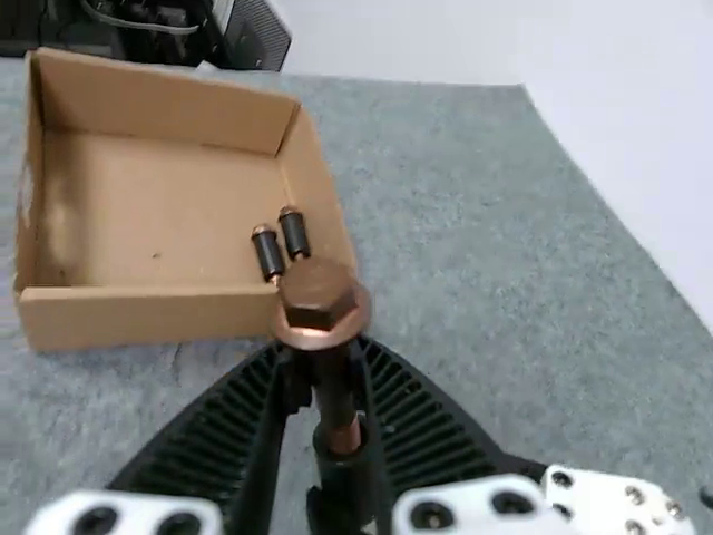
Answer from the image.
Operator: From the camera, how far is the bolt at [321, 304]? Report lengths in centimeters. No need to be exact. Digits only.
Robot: 11
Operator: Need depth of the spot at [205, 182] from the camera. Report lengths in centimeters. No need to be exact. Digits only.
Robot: 43
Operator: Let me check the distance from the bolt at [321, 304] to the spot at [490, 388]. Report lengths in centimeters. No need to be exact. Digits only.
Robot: 33
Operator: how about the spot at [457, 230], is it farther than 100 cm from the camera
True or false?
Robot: false
